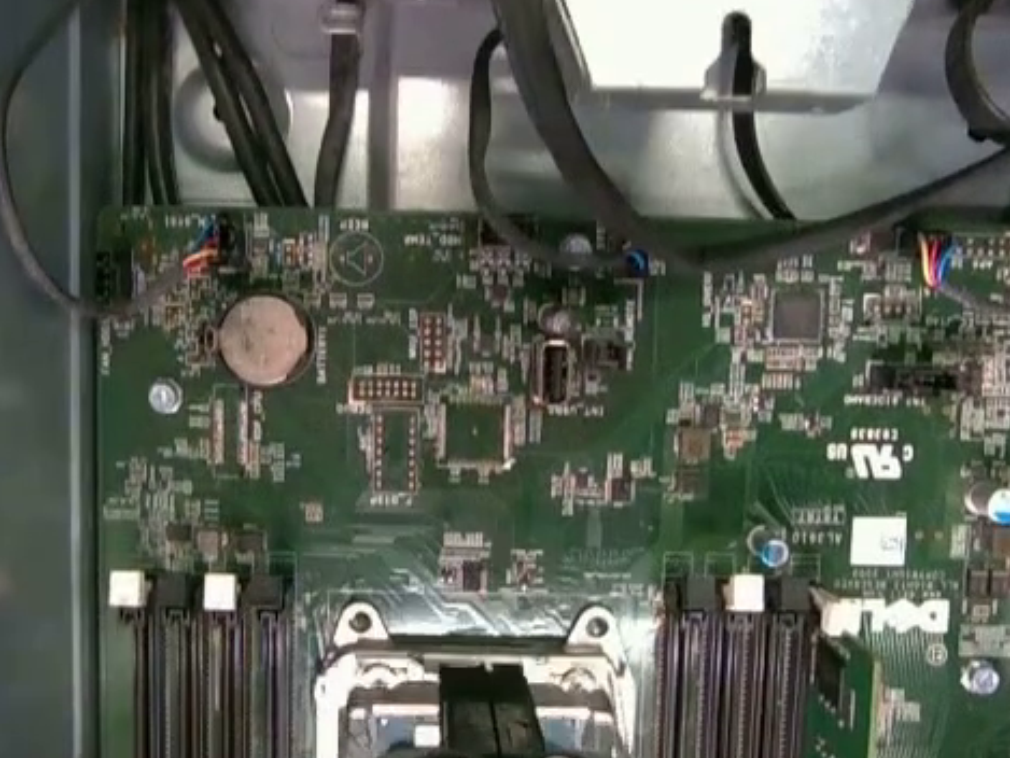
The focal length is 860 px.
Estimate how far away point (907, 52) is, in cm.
20.7
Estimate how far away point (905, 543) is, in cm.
20.1
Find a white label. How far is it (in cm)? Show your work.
Location: (879, 535)
Edges: (851, 541), (905, 541)
Apparent span = 905 - 851 = 54 px
True span: about 1.3 cm
Depth = focal length * true span / apparent span = 860 * 1.3 / 54 = 20.7 cm
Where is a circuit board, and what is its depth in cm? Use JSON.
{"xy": [449, 431], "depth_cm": 20.0}
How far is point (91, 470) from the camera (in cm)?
20.0
